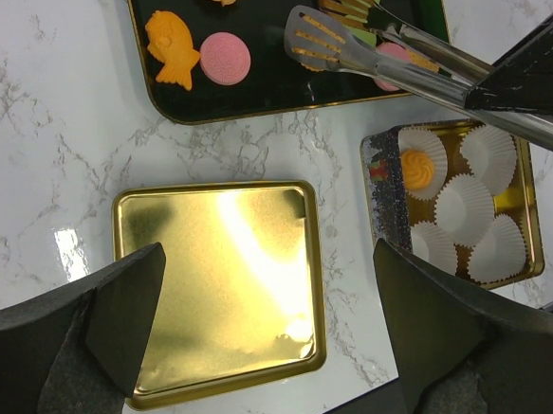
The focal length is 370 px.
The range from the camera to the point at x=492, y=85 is 9.7 inches.
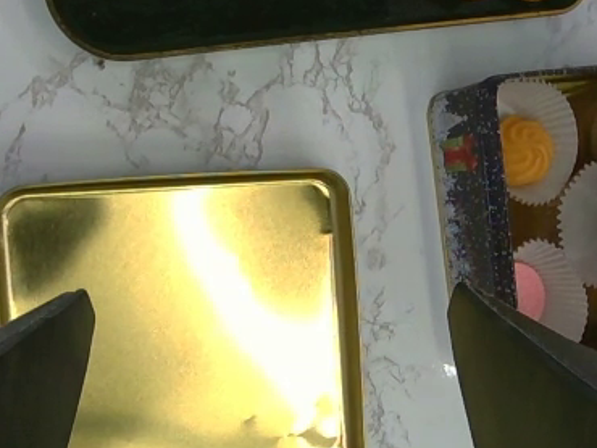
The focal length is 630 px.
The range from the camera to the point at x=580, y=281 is 14.5 inches.
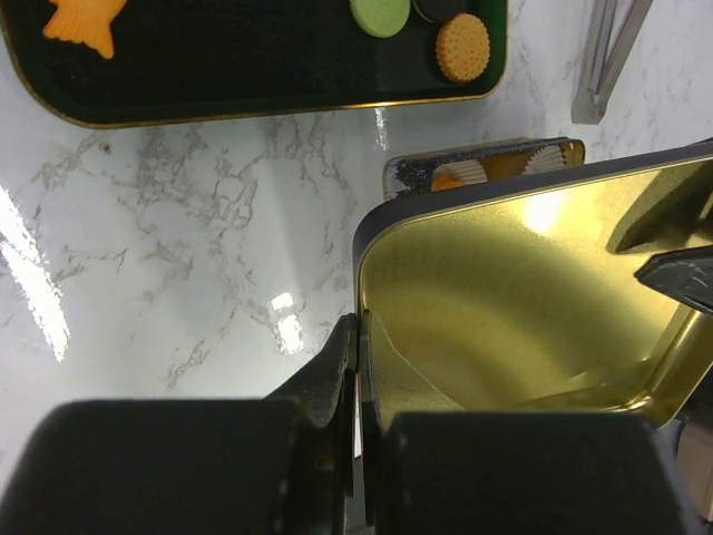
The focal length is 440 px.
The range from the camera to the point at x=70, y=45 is 8.4 inches.
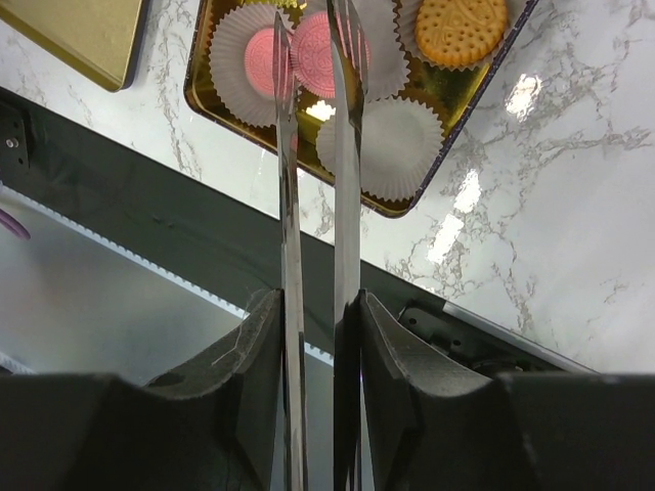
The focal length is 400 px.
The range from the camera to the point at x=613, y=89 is 9.0 inches.
